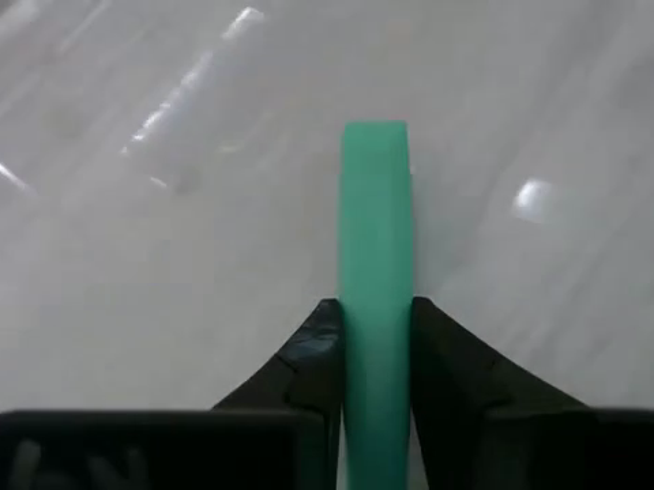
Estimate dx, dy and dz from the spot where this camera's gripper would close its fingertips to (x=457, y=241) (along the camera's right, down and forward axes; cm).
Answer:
(2.4, -2.1, 0.5)

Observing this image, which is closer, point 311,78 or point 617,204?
point 617,204

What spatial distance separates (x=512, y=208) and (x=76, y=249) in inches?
5.35

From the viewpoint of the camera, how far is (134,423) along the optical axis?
1.39 inches

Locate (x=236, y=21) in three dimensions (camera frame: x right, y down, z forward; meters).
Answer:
(-0.037, -0.092, 0.180)

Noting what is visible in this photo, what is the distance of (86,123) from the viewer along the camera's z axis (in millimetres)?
175

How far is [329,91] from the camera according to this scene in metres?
0.148

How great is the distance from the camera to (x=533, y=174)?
0.116 m

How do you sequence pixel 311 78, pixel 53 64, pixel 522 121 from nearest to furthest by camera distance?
pixel 522 121
pixel 311 78
pixel 53 64

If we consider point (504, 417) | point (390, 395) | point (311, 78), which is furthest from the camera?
point (311, 78)

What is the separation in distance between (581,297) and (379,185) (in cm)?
5.3

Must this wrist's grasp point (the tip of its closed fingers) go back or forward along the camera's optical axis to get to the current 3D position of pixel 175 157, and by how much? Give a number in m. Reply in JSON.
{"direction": "forward", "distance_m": 0.044}

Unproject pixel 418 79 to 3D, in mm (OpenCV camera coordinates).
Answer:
(29, -52, 139)

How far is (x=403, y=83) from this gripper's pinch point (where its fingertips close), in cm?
7.9

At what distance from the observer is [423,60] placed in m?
0.142

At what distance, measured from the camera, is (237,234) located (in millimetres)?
132

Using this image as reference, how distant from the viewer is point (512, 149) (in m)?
0.120

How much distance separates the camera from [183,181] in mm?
148

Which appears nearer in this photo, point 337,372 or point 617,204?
point 337,372

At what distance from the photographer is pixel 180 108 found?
0.165m

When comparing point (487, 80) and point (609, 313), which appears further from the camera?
point (487, 80)

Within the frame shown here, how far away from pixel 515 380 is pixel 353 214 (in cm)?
4.9

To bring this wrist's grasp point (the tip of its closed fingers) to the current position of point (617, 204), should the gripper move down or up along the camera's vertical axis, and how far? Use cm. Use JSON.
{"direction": "up", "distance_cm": 3.0}

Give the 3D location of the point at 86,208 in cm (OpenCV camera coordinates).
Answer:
(-8.4, -1.3, 15.4)

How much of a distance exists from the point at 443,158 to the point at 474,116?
0.64 inches

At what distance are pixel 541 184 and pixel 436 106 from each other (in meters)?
0.039
